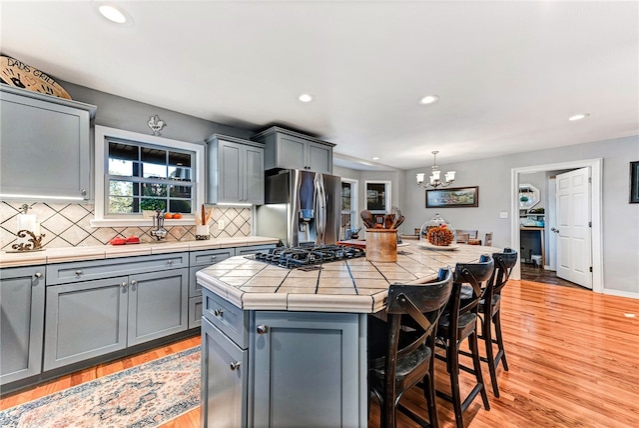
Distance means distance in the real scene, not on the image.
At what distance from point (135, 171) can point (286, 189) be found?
1.63m

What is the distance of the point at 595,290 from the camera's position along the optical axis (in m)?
4.12

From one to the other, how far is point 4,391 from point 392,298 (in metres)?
2.64

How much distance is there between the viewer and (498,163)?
17.0ft

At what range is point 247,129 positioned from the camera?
358cm

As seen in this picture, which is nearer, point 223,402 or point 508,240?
point 223,402

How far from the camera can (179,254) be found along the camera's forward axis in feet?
8.02

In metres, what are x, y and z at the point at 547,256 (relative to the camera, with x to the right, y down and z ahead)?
(5.23, 0.97, 5.94)

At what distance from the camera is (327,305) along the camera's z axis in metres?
0.93

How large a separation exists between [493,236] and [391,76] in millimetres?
4532

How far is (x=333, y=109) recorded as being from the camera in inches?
115

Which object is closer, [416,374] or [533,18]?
[416,374]

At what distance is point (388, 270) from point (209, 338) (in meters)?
0.96

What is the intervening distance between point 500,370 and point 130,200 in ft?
12.4

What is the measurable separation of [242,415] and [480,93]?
3.10 metres

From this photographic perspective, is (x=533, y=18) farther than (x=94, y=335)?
No

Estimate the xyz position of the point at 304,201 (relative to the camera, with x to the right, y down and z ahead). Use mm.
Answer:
(-199, -161, 3332)

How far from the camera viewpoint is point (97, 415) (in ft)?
5.17

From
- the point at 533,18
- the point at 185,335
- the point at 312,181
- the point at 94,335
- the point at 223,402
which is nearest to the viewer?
the point at 223,402

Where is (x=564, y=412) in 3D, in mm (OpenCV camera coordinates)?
(1509, 1220, 1595)

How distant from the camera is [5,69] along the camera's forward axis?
1.88 m

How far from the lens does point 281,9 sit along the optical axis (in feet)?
4.92

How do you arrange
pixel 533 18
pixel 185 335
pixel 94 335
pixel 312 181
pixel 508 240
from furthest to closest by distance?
pixel 508 240, pixel 312 181, pixel 185 335, pixel 94 335, pixel 533 18
